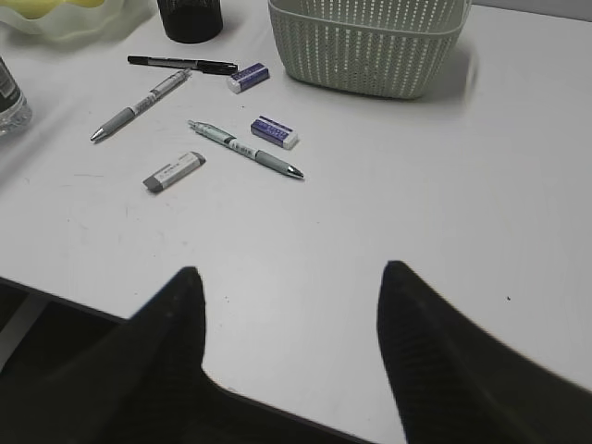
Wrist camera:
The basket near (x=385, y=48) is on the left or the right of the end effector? Right.
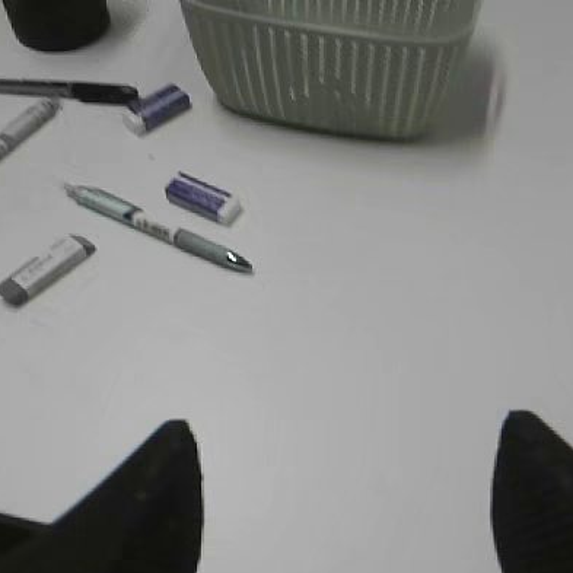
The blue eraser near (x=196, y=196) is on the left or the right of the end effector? Left.
